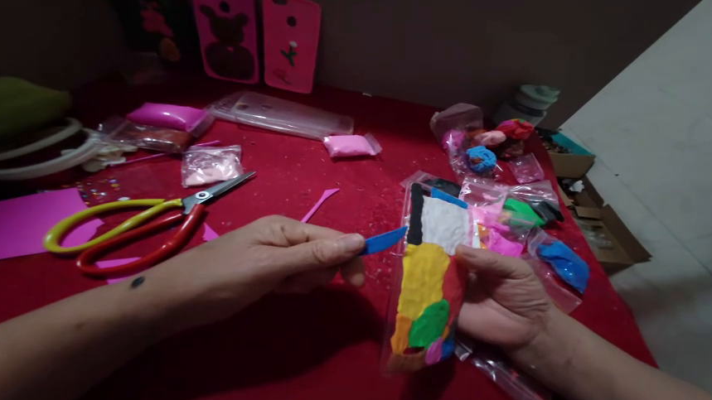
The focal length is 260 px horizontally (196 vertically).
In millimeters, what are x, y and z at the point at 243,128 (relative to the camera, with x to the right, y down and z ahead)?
(-148, -127, 377)

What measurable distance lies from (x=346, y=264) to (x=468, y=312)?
10.8 cm

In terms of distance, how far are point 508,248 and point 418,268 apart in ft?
0.535

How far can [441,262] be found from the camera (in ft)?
0.569

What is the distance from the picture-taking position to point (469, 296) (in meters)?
0.196

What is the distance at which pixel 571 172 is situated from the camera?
1310 mm

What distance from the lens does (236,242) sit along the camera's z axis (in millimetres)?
151

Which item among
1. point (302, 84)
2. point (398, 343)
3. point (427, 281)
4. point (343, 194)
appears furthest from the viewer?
point (302, 84)

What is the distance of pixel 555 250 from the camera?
0.264 m

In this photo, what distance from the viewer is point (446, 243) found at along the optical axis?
18.3 cm

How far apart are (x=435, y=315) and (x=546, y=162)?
0.462m

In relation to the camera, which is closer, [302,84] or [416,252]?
[416,252]

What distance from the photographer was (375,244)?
15.8cm

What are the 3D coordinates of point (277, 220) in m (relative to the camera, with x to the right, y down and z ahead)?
(-0.046, 0.017, 0.169)

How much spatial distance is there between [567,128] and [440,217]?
1.917 meters

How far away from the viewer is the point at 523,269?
0.562 ft

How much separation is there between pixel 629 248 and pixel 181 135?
172.7cm

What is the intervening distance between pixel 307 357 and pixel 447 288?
0.133 metres

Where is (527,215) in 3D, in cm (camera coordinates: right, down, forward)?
(19.8, 2.3, 28.0)

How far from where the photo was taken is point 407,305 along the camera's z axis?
0.147m

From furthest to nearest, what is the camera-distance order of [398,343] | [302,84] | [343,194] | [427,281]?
[302,84] → [343,194] → [427,281] → [398,343]

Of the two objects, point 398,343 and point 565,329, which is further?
point 565,329

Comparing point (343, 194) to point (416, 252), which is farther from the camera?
point (343, 194)
